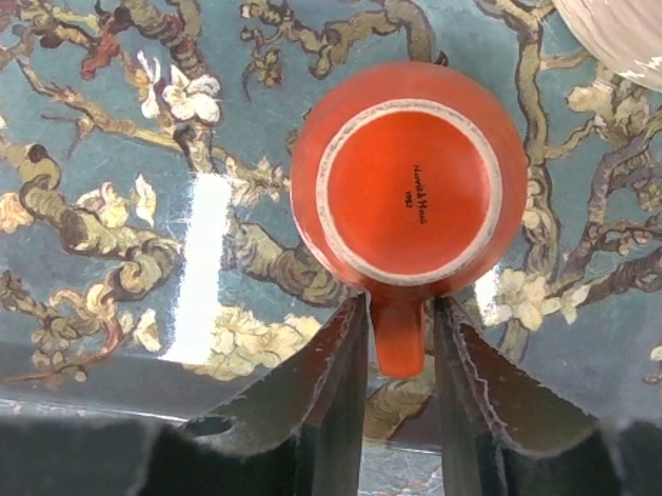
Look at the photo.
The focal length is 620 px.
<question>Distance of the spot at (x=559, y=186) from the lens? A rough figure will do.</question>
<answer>17 centimetres, roughly.</answer>
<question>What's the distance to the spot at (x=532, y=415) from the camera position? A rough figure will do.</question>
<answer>8 centimetres, roughly.</answer>
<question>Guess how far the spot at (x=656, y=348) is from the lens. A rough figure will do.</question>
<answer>18 centimetres from the camera.</answer>
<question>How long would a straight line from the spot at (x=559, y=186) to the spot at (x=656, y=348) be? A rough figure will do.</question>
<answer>Looks like 6 centimetres.</answer>
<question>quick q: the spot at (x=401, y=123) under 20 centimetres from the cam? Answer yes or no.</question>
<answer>yes</answer>
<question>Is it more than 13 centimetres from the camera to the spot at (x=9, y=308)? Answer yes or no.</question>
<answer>yes</answer>
